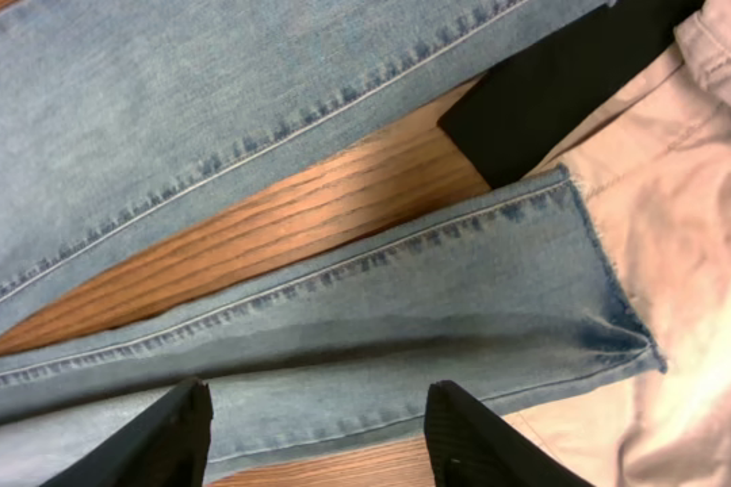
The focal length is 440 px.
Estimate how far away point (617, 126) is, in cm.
22.2
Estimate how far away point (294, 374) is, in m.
0.311
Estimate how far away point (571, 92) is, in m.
0.229
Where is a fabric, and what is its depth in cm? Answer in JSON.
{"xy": [529, 102], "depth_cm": 23.7}
